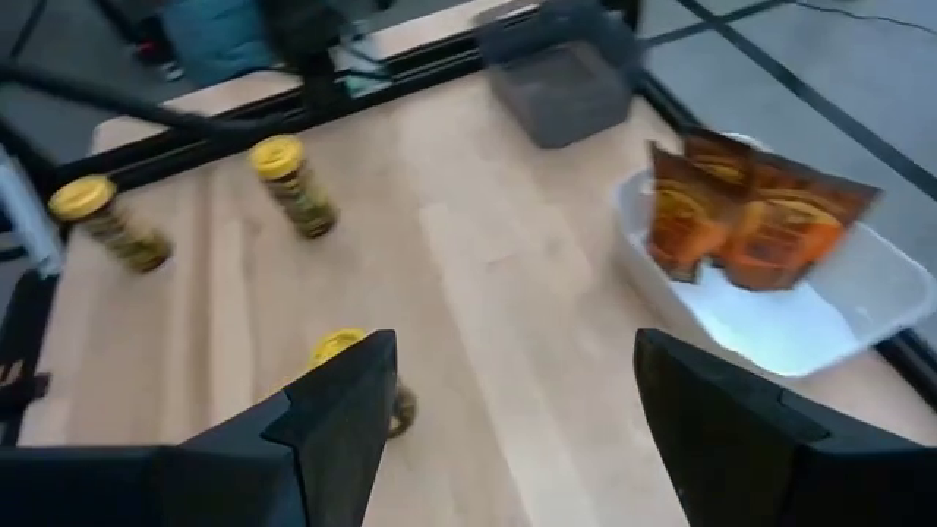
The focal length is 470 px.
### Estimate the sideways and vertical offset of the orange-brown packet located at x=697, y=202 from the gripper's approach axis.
6 inches right; 1 inch down.

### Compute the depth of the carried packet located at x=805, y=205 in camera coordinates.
13 inches.

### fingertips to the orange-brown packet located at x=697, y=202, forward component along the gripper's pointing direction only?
10 inches.

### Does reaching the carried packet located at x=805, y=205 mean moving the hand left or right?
Right.

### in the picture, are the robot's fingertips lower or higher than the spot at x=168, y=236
In the picture, the robot's fingertips appear lower than the spot at x=168, y=236.

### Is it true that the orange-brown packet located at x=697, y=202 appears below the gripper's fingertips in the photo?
No.

